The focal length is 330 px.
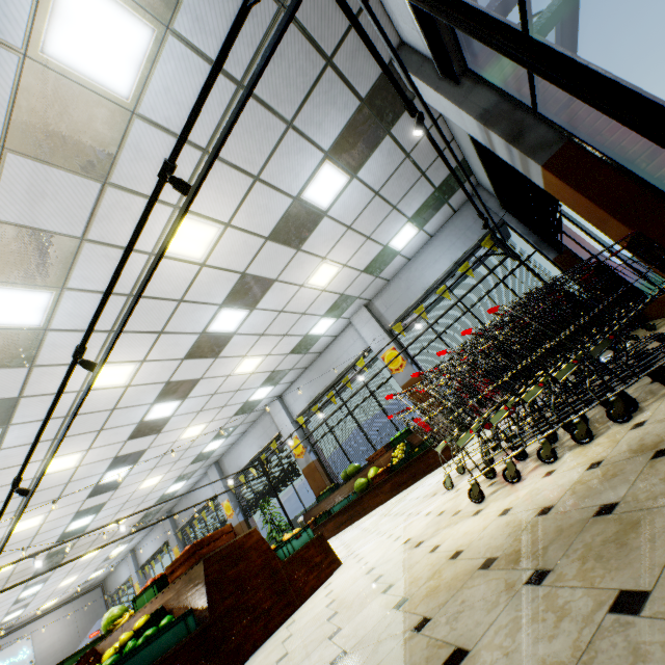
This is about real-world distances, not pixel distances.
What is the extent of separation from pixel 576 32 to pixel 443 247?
5195 millimetres

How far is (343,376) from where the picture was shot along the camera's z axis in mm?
11297

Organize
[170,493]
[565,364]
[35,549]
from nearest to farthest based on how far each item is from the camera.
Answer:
[565,364], [35,549], [170,493]

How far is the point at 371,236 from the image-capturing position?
26.3 feet

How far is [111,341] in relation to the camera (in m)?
3.07

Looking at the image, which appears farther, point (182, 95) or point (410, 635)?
point (182, 95)

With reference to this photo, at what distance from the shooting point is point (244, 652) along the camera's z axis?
308 centimetres

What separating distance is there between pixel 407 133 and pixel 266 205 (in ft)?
9.67

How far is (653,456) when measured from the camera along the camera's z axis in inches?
62.8

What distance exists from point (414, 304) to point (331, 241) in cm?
389

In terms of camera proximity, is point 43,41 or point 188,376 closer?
point 43,41

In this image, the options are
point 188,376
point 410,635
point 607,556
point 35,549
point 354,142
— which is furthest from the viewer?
point 35,549

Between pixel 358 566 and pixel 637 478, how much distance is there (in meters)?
3.01

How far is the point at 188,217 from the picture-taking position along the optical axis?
495 centimetres

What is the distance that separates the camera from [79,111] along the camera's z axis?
337 centimetres

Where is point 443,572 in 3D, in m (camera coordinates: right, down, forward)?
(0.66, 1.42, 1.98)

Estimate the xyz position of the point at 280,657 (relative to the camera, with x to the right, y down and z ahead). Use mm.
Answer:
(-398, 2462, 2521)

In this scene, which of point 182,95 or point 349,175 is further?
point 349,175

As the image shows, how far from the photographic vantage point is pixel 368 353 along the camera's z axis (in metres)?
11.1

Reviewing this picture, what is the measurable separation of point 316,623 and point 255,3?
446cm

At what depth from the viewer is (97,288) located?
5.02 meters

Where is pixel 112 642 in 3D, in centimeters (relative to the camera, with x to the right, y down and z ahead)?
(-291, 410, 440)

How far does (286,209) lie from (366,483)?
7.17 m
